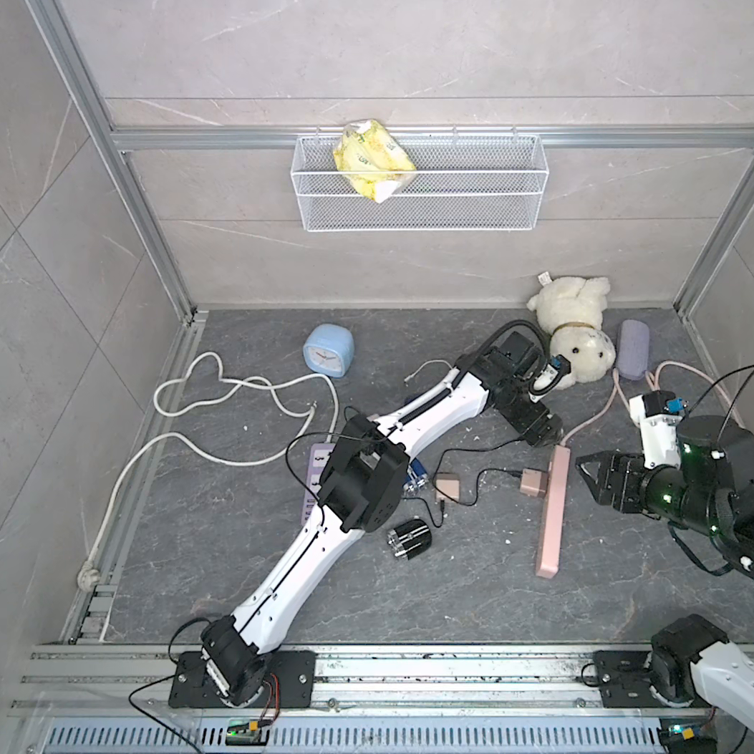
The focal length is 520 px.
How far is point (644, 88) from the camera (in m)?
0.888
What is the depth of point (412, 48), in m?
0.835
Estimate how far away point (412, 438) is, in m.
0.654
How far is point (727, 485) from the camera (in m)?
0.503
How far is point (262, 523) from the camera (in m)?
0.909
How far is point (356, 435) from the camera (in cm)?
64.6
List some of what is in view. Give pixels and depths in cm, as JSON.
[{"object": "black silver shaver", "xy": [412, 538], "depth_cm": 85.5}, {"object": "pink charger on pink strip", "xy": [530, 485], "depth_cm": 92.6}, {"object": "pink power strip", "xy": [558, 506], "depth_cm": 88.5}, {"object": "lavender oval case", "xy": [634, 333], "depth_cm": 115.0}, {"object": "pink power cord", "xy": [675, 363], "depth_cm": 110.5}, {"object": "metal base rail", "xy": [64, 702], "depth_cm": 73.8}]
